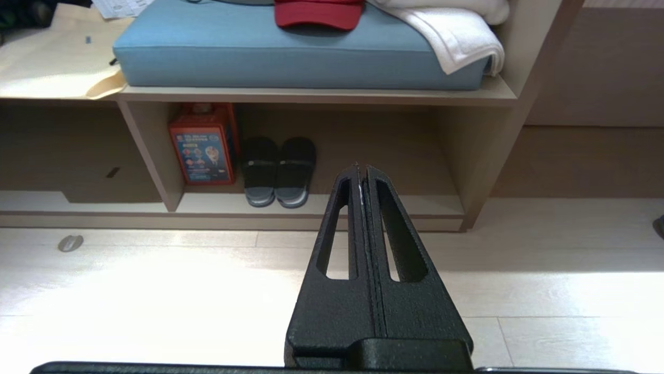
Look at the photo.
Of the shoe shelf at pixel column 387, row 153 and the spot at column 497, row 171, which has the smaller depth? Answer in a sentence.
Weighing the shoe shelf at pixel column 387, row 153 against the spot at column 497, row 171 for camera distance, the nearer is the spot at column 497, row 171.
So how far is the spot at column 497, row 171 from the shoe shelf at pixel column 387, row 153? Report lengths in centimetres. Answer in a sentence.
The spot at column 497, row 171 and the shoe shelf at pixel column 387, row 153 sit about 36.7cm from each other.
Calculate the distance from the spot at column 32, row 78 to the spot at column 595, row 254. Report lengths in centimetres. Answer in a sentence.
Between the spot at column 32, row 78 and the spot at column 595, row 254, the distance is 138.3cm.
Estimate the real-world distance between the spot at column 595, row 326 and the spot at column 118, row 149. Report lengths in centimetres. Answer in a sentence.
distance from the spot at column 595, row 326 to the spot at column 118, row 149 is roughly 139.3cm
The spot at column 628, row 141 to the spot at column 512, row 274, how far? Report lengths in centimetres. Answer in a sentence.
The 3D distance between the spot at column 628, row 141 and the spot at column 512, row 274 comes to 86.5cm.
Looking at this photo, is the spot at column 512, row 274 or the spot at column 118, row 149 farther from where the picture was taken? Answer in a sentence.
Of the pair the spot at column 512, row 274 and the spot at column 118, row 149, the one farther out is the spot at column 118, row 149.
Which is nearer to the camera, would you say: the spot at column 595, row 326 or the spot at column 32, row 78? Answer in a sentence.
The spot at column 595, row 326 and the spot at column 32, row 78 differ in depth, and the closer of them is the spot at column 32, row 78.
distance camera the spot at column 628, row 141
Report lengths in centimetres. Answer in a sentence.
Seen from the camera, the spot at column 628, row 141 lies at a depth of 128.7cm.
